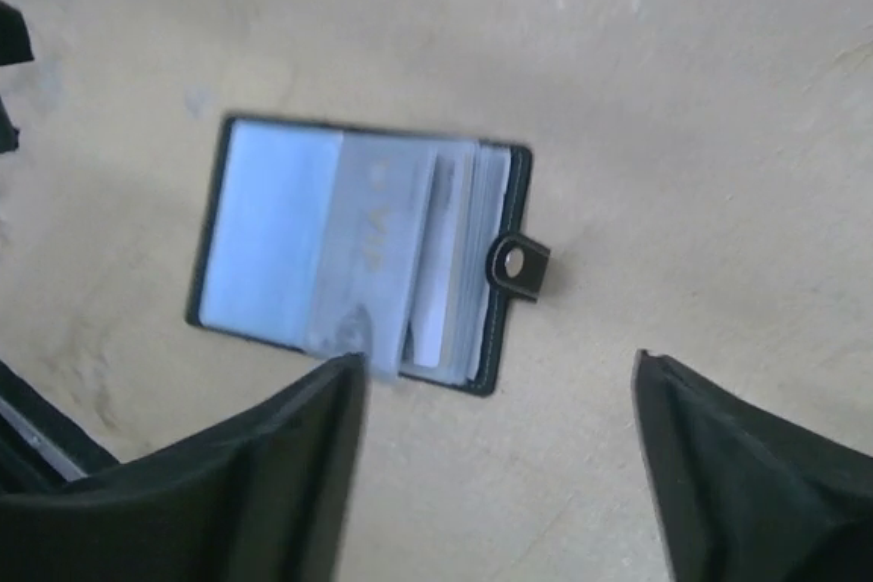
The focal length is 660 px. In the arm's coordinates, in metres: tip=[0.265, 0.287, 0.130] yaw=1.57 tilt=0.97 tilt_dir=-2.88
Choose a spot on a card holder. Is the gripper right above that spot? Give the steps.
Card holder: pixel (282, 196)
Spot straight below the gripper: (605, 370)
Gap right in the picture ≈ -0.142 m
Gap up in the picture ≈ 0.077 m
Picture right, in the arm's axes = (cos(yaw), sin(yaw)) = (cos(1.57), sin(1.57)) = (0.001, 1.000)
Picture up, in the arm's axes = (-sin(yaw), cos(yaw)) = (-1.000, 0.001)
Move = gap right × picture right + gap up × picture up = -0.142 × (0.001, 1.000) + 0.077 × (-1.000, 0.001) = (-0.077, -0.142) m
New position = tip + move = (0.265, 0.287) + (-0.077, -0.142) = (0.188, 0.145) m
Length of the move = √((-0.077)² + (-0.142)²) = 0.162 m
Lined up (within 0.02 m)? 0.162 ≥ 0.02, so no
